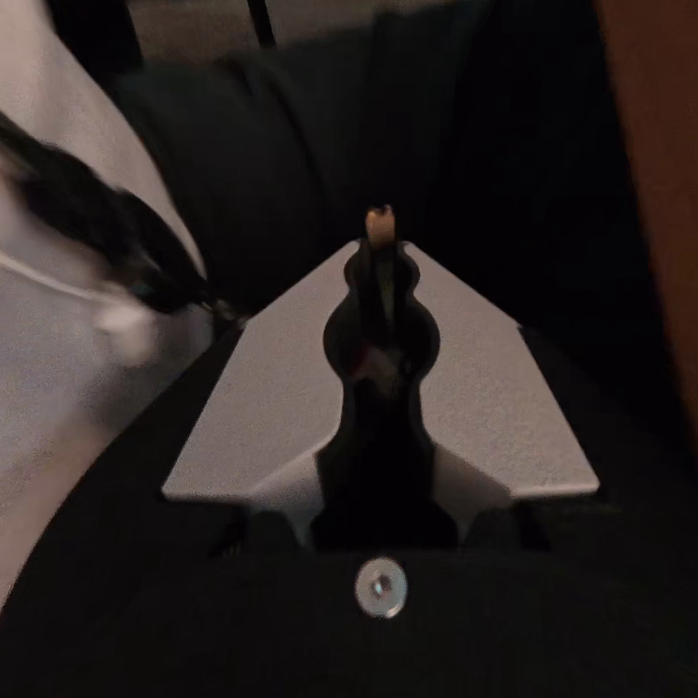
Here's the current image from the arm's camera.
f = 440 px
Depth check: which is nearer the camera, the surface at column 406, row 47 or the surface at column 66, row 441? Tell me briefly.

The surface at column 66, row 441 is nearer.

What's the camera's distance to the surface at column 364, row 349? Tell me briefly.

It's about 113 millimetres away.

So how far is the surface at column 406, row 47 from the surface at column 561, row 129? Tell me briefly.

Estimated: 113 millimetres.

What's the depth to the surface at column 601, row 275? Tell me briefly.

109 millimetres.

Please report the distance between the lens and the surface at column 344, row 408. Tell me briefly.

It's about 80 millimetres away.

